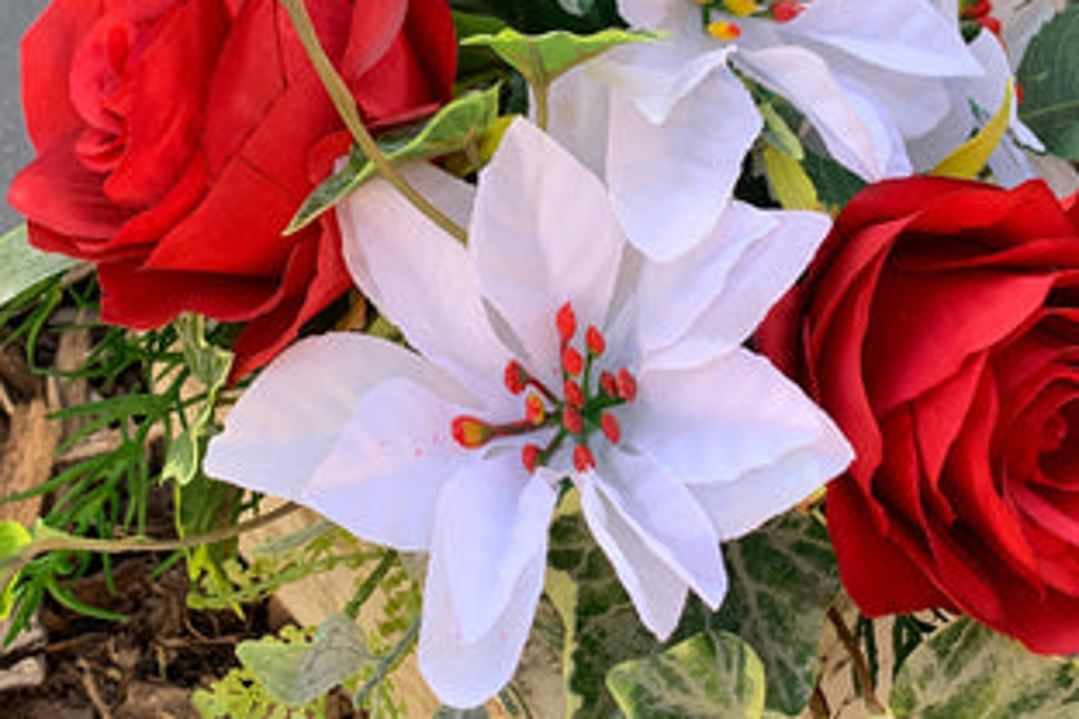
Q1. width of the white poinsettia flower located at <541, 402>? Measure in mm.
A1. 115 mm

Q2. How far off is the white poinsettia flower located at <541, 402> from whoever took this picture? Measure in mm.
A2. 608 mm

